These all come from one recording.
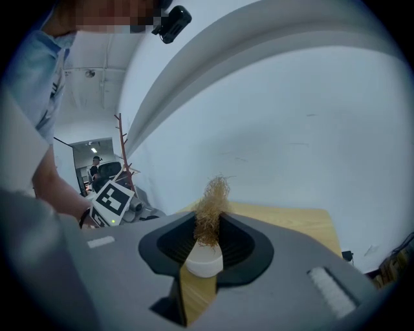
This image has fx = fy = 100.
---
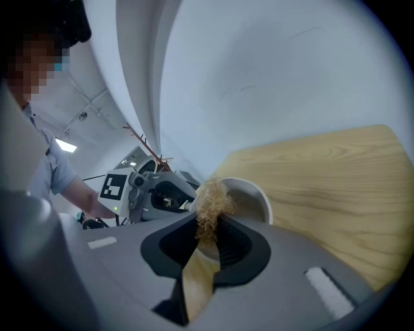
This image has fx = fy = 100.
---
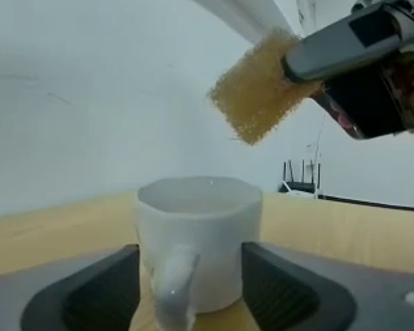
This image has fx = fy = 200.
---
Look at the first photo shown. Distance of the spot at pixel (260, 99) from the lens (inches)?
11.4 inches

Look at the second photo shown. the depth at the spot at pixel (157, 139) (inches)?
62.4 inches

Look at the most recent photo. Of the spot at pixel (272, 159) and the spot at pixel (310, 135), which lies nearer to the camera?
the spot at pixel (272, 159)

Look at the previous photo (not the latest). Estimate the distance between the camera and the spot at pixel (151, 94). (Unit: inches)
23.6 inches

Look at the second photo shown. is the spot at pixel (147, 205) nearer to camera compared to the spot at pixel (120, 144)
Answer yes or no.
yes

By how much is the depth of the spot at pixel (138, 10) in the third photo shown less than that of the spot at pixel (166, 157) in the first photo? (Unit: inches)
15.3 inches

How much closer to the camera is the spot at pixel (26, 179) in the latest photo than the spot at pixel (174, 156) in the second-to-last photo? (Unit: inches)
52.3 inches

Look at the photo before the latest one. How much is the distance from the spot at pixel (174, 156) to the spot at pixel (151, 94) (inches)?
42.1 inches

